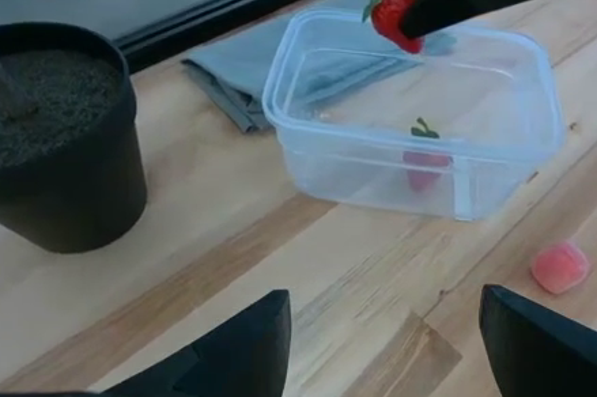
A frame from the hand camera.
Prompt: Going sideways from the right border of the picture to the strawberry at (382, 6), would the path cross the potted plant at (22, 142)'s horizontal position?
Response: no

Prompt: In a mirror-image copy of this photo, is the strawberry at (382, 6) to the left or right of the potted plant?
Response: left

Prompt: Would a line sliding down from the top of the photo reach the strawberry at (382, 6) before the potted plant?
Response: yes

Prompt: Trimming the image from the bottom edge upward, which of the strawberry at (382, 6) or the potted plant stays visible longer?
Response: the strawberry

